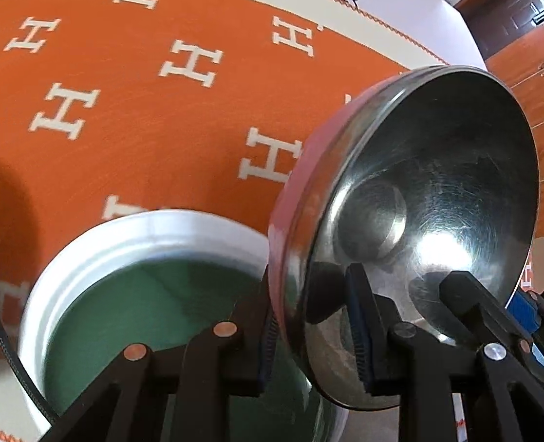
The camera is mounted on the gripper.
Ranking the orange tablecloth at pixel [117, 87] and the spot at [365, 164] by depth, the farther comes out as the orange tablecloth at pixel [117, 87].
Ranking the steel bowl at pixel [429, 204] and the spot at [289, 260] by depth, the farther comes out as the steel bowl at pixel [429, 204].
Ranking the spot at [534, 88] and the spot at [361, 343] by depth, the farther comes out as the spot at [534, 88].
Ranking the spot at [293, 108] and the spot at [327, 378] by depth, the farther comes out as the spot at [293, 108].
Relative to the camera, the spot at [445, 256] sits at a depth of 133 mm.
